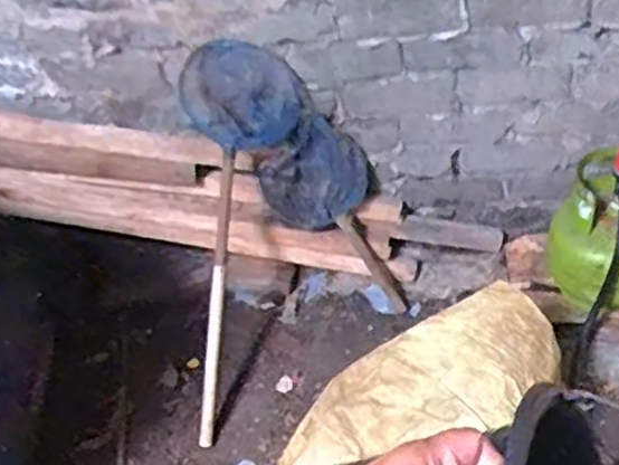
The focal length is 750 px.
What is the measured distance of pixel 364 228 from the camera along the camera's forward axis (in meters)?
1.889

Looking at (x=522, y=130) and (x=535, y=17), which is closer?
(x=535, y=17)

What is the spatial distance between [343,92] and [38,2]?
59.3 centimetres

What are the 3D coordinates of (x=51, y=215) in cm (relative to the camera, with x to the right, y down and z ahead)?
(-57.0, -2.8, 182.6)

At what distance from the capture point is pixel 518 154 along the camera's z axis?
1.690 metres

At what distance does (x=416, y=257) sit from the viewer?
190.7 centimetres

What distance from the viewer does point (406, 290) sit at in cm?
192.7

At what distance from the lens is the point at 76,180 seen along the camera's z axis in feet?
5.732

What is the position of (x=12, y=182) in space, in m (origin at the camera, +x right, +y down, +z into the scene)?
(-0.610, -0.092, 1.714)

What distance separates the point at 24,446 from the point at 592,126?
49.62 inches

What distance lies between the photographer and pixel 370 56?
5.163ft

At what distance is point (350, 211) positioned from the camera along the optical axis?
1871 millimetres

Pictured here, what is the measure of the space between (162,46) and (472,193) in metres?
0.744

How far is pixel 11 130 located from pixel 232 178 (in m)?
0.477

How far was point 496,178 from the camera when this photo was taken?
174.5 cm

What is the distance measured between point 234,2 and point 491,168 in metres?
0.651

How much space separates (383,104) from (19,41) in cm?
72.0

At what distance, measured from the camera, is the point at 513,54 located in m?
1.522

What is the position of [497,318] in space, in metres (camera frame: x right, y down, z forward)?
(0.334, 0.150, 1.283)
